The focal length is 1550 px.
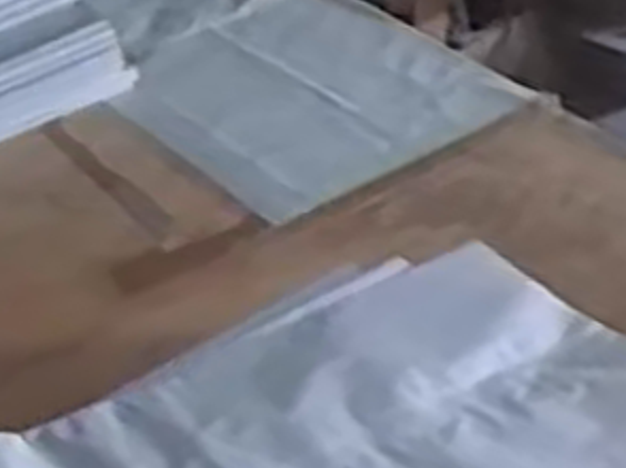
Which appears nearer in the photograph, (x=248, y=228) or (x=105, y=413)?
(x=105, y=413)

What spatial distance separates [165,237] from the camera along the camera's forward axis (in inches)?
65.26

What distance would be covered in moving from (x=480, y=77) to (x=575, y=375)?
0.732 meters

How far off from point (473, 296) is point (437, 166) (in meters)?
0.345

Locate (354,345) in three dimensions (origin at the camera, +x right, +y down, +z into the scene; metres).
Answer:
(0.035, 0.094, 1.301)

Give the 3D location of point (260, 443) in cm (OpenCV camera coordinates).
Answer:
(-4.0, 16.2, 119.4)

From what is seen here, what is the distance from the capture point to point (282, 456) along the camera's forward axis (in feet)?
3.870

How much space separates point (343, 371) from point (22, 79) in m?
0.885

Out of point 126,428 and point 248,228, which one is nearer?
point 126,428

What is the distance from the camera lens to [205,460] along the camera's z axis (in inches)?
46.90

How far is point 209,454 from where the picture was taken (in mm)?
1194

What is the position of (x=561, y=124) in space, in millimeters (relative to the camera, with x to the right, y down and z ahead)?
(268, -118, 1707)

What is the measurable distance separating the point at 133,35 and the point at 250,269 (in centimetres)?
57.4

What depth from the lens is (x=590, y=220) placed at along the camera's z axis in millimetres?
1579

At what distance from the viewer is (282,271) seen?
5.129 feet

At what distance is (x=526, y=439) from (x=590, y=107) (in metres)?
1.842

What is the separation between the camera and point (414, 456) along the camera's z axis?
3.818 feet

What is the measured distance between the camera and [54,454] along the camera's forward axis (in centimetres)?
119.7

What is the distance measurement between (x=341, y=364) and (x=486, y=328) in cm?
13.0

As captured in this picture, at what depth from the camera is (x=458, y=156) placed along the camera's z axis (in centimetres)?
168.6
